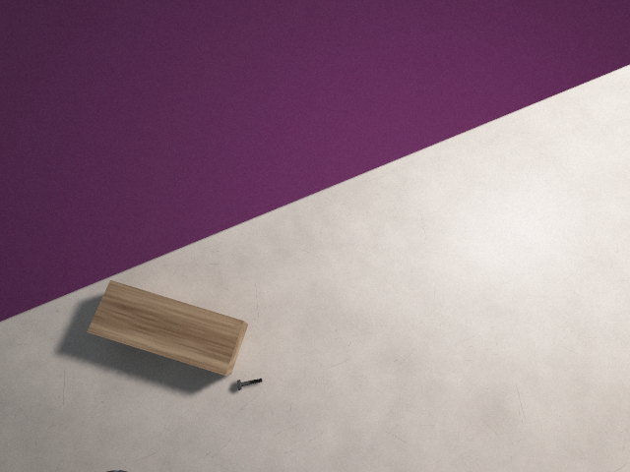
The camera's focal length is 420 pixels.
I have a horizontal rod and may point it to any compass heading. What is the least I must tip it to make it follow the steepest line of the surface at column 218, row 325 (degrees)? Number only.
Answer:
0
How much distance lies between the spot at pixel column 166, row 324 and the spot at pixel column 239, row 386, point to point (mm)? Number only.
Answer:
92
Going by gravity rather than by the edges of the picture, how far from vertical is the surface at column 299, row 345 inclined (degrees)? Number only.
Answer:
90
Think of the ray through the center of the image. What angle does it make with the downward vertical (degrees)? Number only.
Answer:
17
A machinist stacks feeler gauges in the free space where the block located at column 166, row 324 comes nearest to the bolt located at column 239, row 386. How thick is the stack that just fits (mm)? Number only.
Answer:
8
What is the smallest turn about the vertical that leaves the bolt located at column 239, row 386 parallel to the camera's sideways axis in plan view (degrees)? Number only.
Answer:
12
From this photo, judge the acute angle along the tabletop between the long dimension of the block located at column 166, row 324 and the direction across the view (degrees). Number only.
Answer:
16
